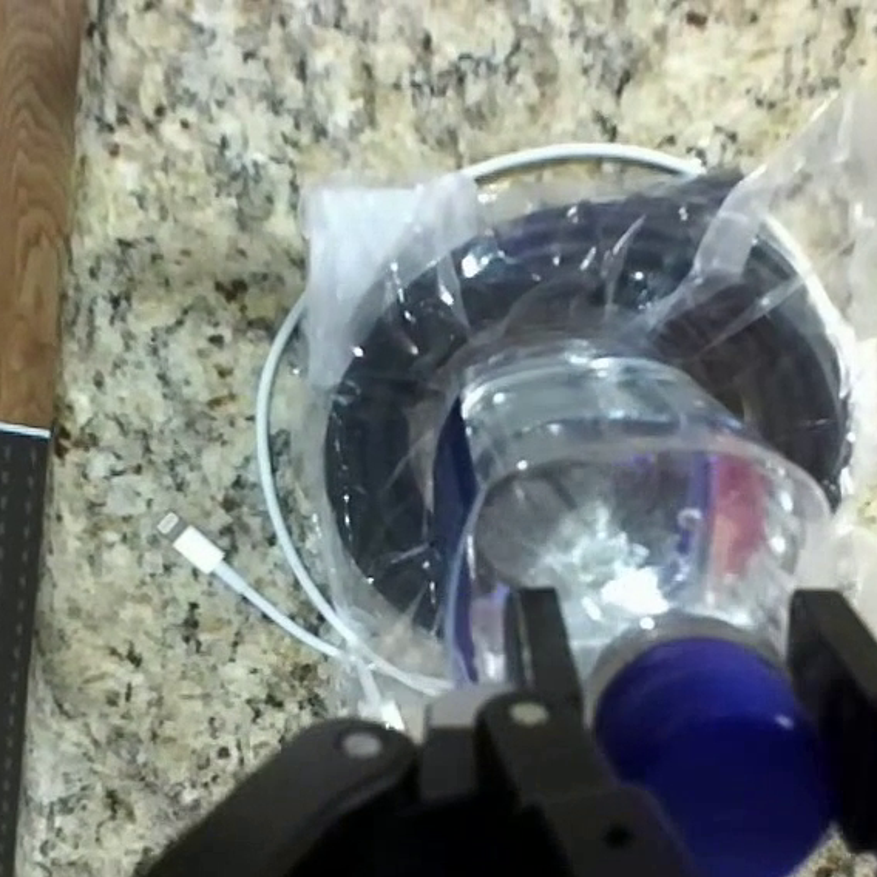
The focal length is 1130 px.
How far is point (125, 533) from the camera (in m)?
0.311
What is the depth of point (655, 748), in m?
0.142
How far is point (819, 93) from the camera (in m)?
0.285
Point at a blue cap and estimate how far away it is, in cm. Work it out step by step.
Location: (701, 731)
Endpoints: (644, 652), (806, 854)
Size in the image = sqrt((806 - 644)^2 + (854 - 652)^2) = 259 px
True size: about 3.3 cm
Depth = focal length * true size / size in the image = 1130 * 3.3 / 259 = 14.4 cm
